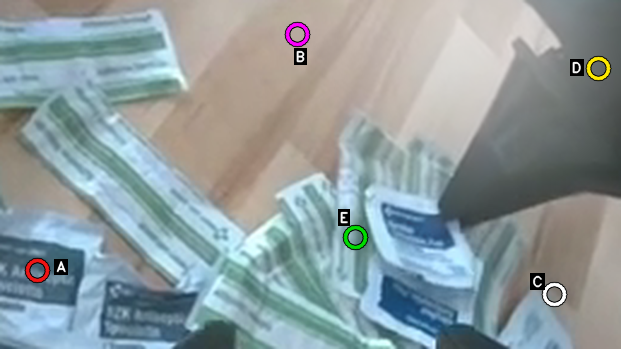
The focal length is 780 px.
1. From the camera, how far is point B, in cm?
35.3 cm
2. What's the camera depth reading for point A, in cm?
24.4 cm
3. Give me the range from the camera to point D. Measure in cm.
26.8 cm
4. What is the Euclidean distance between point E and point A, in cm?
13.3 cm
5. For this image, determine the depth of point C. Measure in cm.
38.9 cm
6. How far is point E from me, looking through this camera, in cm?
32.4 cm
